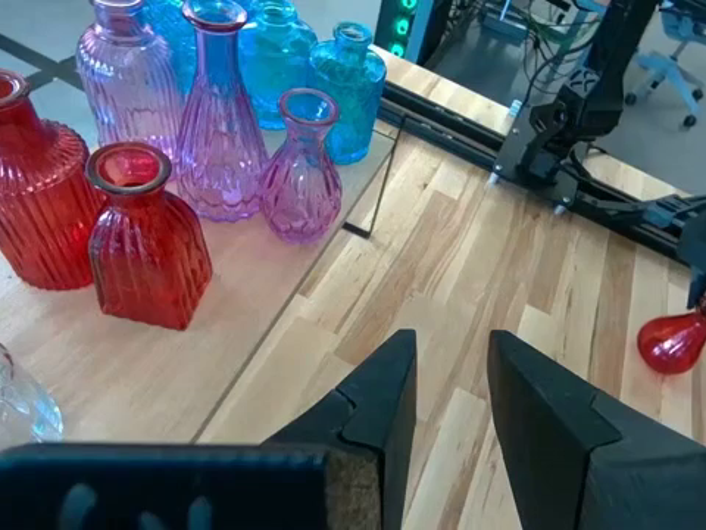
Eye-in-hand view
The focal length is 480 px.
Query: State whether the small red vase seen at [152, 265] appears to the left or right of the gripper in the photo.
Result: left
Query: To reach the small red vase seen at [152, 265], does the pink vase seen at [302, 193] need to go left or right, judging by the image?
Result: left
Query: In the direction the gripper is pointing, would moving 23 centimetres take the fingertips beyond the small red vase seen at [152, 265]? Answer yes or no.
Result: yes
